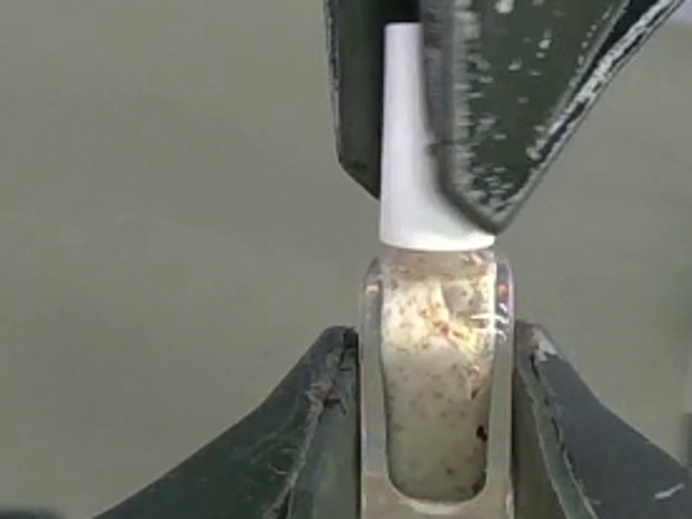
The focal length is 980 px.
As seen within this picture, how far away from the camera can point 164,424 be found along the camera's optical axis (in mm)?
444

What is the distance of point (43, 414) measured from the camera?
0.439 meters

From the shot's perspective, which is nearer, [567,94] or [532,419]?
[532,419]

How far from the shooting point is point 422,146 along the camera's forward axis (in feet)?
0.425

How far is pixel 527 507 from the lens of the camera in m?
0.107

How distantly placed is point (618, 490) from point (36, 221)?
1.490 feet

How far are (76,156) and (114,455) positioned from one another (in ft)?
0.579

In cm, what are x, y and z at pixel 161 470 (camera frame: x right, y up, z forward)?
(-7.8, -9.0, 43.2)

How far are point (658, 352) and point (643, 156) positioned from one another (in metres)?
0.153

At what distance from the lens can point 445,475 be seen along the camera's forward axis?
12.8 cm

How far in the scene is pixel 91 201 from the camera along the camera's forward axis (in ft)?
1.688

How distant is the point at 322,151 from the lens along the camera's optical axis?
565 millimetres

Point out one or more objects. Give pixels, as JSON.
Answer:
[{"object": "small glass polish bottle", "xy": [437, 387]}]

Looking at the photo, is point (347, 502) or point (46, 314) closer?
point (347, 502)

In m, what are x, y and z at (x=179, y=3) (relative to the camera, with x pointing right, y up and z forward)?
(-0.105, 0.162, 0.625)

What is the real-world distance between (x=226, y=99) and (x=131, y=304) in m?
0.155

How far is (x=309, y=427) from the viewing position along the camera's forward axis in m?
0.105

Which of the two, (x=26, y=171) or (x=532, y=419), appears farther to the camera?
(x=26, y=171)
